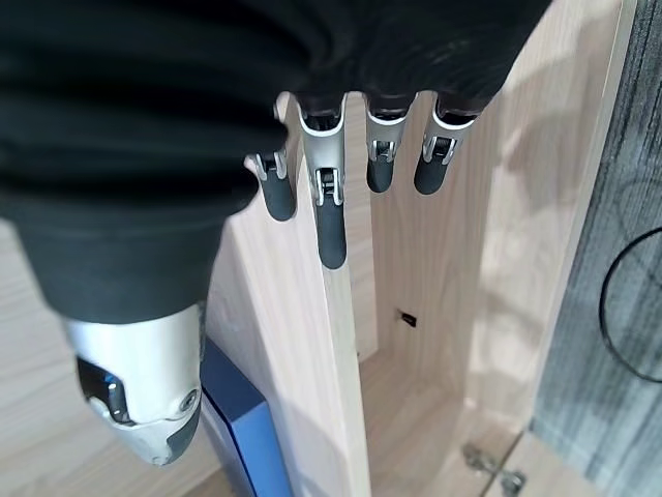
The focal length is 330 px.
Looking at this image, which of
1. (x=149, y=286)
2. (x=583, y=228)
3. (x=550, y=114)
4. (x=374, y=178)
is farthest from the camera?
(x=583, y=228)

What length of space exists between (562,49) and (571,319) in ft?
1.286

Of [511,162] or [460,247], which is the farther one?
[460,247]

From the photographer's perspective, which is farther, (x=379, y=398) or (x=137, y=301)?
(x=379, y=398)

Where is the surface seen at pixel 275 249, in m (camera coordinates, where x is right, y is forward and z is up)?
(-0.023, 0.192, 0.009)

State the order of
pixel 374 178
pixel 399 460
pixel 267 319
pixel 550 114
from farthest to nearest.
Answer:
pixel 399 460 > pixel 550 114 > pixel 267 319 > pixel 374 178

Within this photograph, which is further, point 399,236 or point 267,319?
point 399,236

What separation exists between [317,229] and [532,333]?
1.708ft

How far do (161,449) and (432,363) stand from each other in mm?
694

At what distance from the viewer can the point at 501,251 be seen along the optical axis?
0.500 m

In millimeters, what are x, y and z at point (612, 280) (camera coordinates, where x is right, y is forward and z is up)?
(425, 463, -23)

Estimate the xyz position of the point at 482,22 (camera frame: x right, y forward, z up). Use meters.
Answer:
(0.032, 0.062, 0.046)

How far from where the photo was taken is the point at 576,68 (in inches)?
14.25

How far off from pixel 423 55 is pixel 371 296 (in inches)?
27.03

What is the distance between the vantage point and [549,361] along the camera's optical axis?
0.579 m

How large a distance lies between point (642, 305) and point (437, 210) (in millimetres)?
308

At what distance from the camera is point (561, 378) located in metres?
0.573

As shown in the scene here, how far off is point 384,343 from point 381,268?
201 millimetres

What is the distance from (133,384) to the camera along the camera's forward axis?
0.070m

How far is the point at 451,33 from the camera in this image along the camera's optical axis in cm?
6.4

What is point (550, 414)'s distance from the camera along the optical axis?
0.613 meters

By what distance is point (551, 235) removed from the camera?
44.3 cm

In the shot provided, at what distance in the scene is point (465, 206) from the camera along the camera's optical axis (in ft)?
1.695
